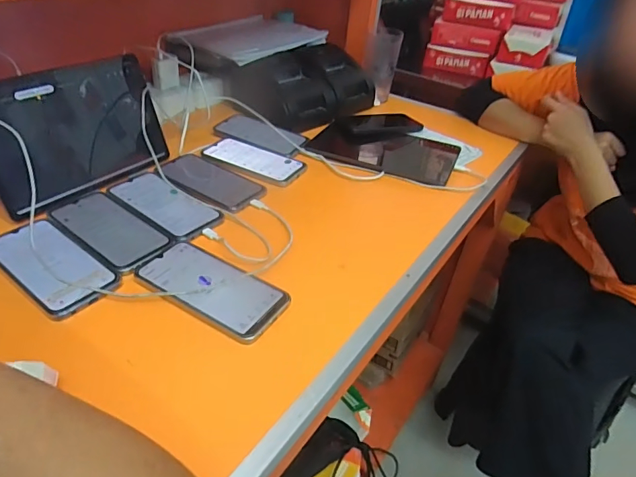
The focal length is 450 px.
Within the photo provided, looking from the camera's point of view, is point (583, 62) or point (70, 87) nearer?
point (70, 87)

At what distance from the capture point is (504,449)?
0.793 metres

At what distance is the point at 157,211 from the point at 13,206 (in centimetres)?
16.8

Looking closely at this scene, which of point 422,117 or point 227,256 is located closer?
point 227,256

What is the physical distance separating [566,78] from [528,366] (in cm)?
53.7

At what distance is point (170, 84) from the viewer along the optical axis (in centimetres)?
87.9

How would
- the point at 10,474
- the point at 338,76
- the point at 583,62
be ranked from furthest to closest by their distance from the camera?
the point at 338,76 → the point at 583,62 → the point at 10,474

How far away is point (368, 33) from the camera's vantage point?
100.3cm

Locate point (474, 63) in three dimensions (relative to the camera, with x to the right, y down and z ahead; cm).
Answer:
(43.3, -48.3, 123.4)

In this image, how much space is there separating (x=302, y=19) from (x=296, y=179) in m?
0.580

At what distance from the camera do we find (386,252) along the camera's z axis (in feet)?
1.905

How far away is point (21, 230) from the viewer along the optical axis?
54.8cm

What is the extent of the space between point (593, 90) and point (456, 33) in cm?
56.0

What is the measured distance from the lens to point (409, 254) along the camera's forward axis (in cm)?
57.5

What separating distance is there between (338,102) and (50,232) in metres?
0.578

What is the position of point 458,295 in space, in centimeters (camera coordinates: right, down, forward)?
(35.8, 14.5, 113.9)

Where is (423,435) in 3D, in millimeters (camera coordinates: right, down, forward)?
(310, 580, 1321)

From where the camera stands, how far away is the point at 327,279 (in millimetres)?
530

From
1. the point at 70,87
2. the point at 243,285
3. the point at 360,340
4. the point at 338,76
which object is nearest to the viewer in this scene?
the point at 360,340

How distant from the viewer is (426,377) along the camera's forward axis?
3.842 ft

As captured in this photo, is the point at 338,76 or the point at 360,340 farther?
the point at 338,76

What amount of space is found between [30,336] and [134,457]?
267 mm

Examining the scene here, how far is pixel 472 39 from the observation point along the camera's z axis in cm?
121.8
